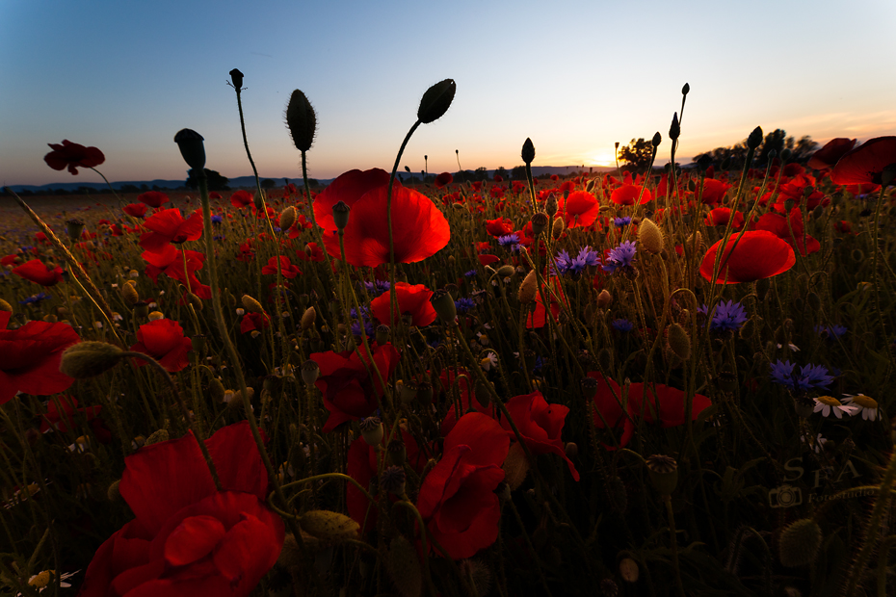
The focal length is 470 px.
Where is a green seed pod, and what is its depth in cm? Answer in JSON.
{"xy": [89, 359], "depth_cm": 13.5}
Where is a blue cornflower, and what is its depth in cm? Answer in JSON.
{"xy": [802, 377], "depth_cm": 29.3}
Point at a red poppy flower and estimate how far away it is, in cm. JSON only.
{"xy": [465, 487], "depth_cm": 18.6}
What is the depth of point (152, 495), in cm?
14.5
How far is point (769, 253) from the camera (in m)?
0.299
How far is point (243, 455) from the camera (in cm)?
16.2
